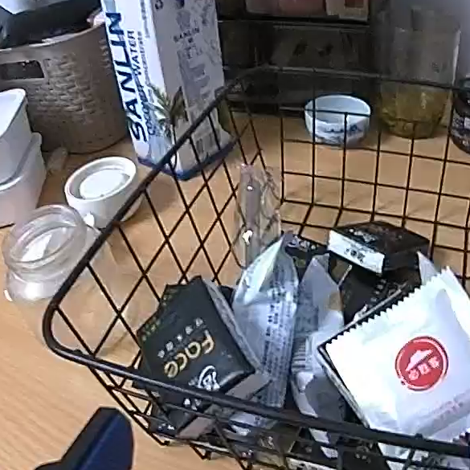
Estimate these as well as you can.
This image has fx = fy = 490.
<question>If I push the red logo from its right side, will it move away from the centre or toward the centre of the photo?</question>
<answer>Toward the centre.</answer>
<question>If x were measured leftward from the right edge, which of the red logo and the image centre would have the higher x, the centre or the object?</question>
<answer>The centre.</answer>
